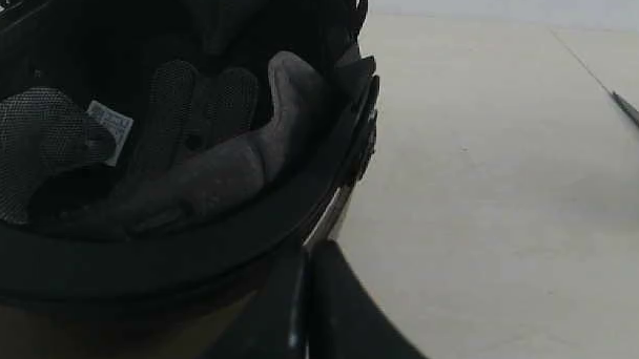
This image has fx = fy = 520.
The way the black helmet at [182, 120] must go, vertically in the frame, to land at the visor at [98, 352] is down.
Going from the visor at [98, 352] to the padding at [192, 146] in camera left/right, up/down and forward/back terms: 1 inch to the right, 4 inches up and 4 inches forward.
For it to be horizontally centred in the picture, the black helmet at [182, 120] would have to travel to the right.
